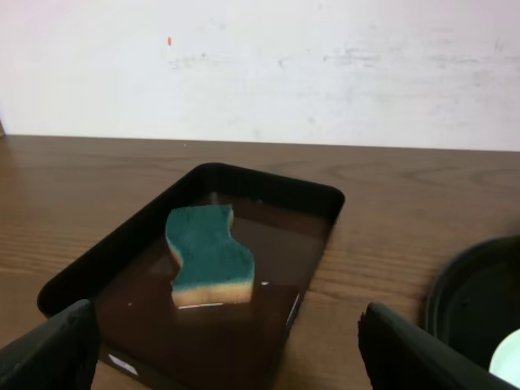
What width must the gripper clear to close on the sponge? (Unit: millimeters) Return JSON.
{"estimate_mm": 69}
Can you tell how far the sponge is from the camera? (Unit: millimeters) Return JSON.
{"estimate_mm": 319}
